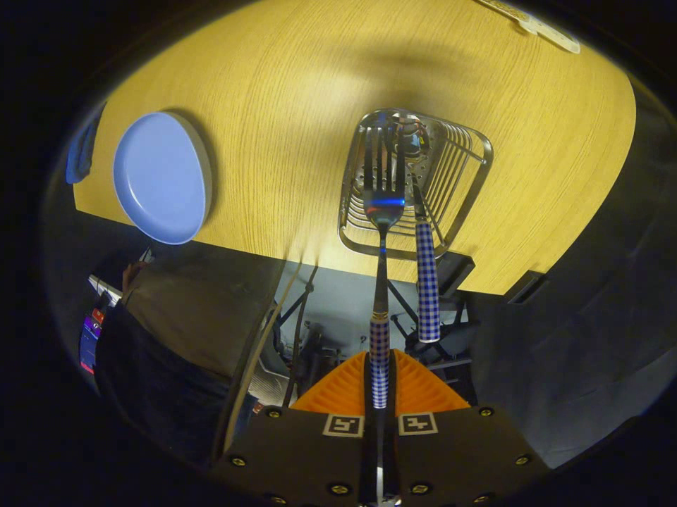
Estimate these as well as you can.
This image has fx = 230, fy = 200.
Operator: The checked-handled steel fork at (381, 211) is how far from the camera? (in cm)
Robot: About 14.6 cm.
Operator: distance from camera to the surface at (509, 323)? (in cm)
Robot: About 56.8 cm.
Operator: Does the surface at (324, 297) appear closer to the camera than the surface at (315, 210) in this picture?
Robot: No.
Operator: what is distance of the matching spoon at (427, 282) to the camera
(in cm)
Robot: About 12.5 cm.
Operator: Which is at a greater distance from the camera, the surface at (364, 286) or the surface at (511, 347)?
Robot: The surface at (364, 286).
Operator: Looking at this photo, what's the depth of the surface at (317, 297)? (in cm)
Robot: About 154.7 cm.
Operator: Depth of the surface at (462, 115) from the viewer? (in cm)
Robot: About 15.5 cm.
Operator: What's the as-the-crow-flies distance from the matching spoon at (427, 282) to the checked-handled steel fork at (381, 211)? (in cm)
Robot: About 5.9 cm.
